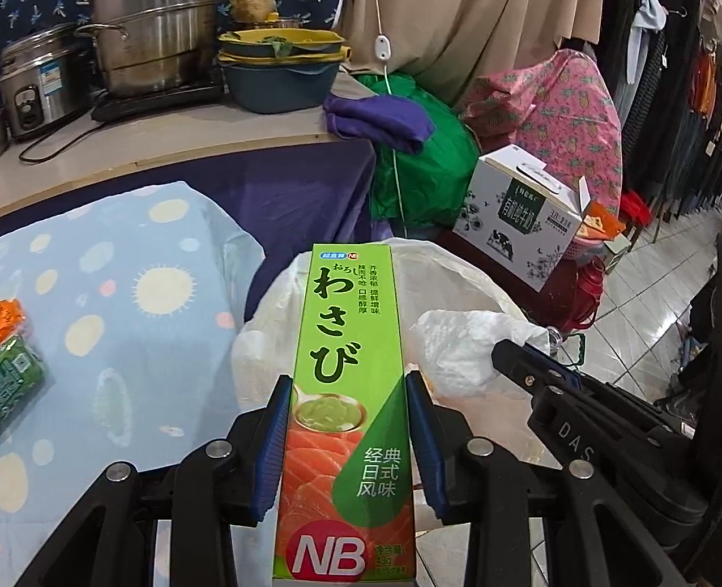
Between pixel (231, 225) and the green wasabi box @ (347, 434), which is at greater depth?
Pixel (231, 225).
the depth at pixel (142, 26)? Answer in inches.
About 15.2 in.
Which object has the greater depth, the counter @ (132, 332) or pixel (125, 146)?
Pixel (125, 146).
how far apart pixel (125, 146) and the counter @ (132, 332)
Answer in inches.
About 14.6 in.
